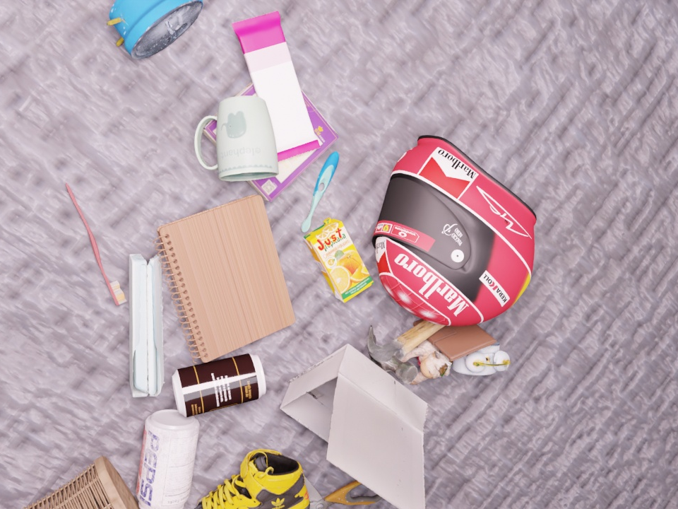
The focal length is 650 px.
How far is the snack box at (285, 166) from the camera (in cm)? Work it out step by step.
Edge pixels: (237, 94), (306, 168)
Physical size: about 14.8 cm
Size in pixels = sqrt((306 - 237)^2 + (168 - 94)^2) = 101 px
Depth = focal length * physical size / size in pixels = 650 * 14.8 / 101 = 95.2 cm
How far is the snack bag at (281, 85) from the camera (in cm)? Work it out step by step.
Edge pixels: (254, 17), (300, 154)
Physical size: about 20.3 cm
Size in pixels = sqrt((300 - 254)^2 + (154 - 17)^2) = 145 px
Depth = focal length * physical size / size in pixels = 650 * 20.3 / 145 = 91.0 cm
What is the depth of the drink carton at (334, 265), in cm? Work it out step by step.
Edge pixels: (320, 225), (358, 294)
Physical size: about 12.4 cm
Size in pixels = sqrt((358 - 320)^2 + (294 - 225)^2) = 79 px
Depth = focal length * physical size / size in pixels = 650 * 12.4 / 79 = 102.0 cm
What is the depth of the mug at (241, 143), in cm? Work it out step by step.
Edge pixels: (237, 95), (237, 181)
Physical size: about 11.6 cm
Size in pixels = 181 - 95 = 86 px
Depth = focal length * physical size / size in pixels = 650 * 11.6 / 86 = 87.7 cm
